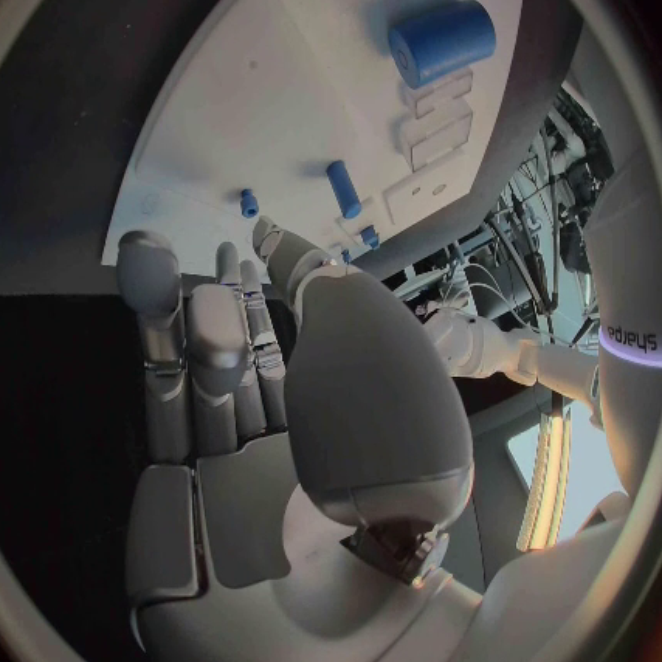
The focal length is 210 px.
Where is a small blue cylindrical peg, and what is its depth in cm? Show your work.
Position in the image: (346, 194)
Edge pixels: (333, 163), (354, 216)
Apparent size = √((354 - 333)² + (216 - 163)²) = 57 px
Real size ≈ 4.1 cm
Distance from the camera = focal length × real size / apparent size = 210 × 4.1 / 57 = 15.1 cm
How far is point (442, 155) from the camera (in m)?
0.188
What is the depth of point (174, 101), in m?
0.074
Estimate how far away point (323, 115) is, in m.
0.120
